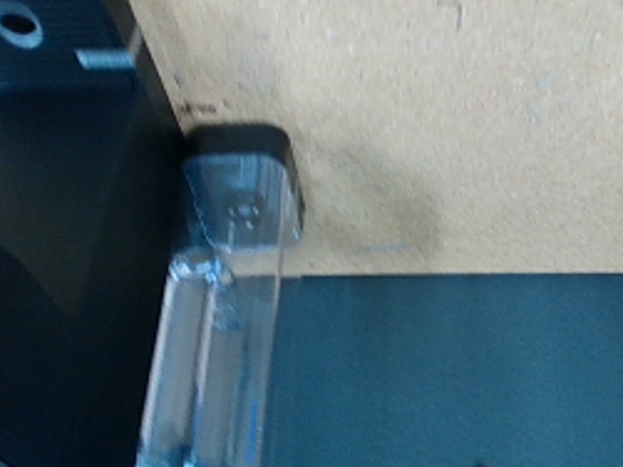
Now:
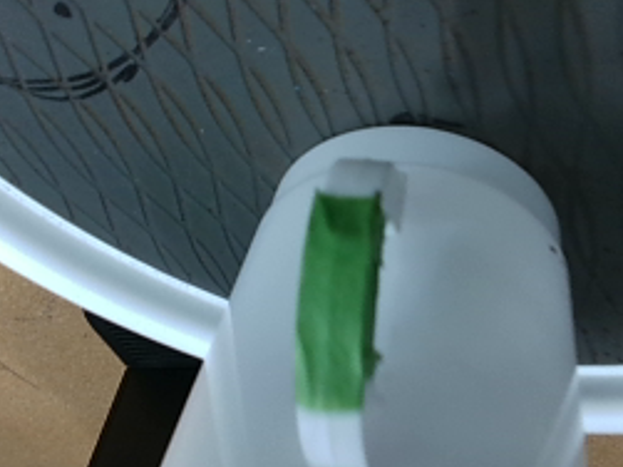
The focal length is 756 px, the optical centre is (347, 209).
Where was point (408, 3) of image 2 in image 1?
out of view
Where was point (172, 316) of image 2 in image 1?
out of view
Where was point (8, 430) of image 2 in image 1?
out of view
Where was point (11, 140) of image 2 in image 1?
out of view
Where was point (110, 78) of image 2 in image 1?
out of view
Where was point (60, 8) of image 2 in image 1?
out of view
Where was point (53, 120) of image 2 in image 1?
out of view
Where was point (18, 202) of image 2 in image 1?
out of view
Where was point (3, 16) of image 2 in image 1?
out of view
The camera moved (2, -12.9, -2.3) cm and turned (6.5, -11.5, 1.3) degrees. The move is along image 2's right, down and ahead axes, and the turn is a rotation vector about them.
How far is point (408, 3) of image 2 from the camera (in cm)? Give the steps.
In image 1: out of view, so can't triangulate
Estimated depth ≈ 13.0 cm
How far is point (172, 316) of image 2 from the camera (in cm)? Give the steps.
In image 1: out of view, so can't triangulate
Estimated depth ≈ 19.6 cm
